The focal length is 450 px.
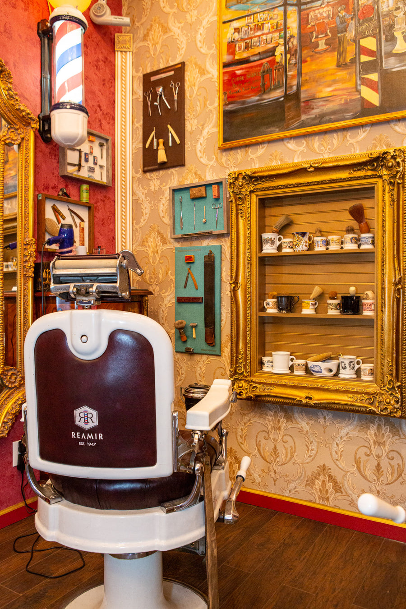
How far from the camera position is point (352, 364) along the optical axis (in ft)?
7.94

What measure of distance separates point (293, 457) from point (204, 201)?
1.67 metres

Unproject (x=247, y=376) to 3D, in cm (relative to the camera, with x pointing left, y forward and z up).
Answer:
(-26, 266, -42)

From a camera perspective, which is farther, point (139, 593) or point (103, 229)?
point (103, 229)

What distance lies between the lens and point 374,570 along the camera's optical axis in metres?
2.06

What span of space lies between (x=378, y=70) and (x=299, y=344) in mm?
1530

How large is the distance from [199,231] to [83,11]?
1483 millimetres

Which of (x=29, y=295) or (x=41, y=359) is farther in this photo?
(x=29, y=295)

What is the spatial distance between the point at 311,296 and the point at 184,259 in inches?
35.8

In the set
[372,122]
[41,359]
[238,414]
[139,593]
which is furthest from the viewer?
[238,414]

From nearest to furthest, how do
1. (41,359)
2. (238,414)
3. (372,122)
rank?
1. (41,359)
2. (372,122)
3. (238,414)

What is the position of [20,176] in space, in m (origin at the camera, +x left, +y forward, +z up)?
(1.02, 2.53, 0.71)

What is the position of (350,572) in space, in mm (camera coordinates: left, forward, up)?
(-664, 2041, -1206)

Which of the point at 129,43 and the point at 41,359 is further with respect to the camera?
the point at 129,43

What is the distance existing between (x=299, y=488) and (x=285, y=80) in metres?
2.37

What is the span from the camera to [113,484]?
1321 millimetres

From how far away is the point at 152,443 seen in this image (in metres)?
1.26

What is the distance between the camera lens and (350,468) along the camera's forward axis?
248 cm

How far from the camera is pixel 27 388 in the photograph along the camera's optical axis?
4.43ft

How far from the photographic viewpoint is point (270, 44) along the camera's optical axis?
269 cm

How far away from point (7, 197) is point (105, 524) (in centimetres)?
186

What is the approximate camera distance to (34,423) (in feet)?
4.44

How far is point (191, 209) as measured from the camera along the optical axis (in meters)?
3.01
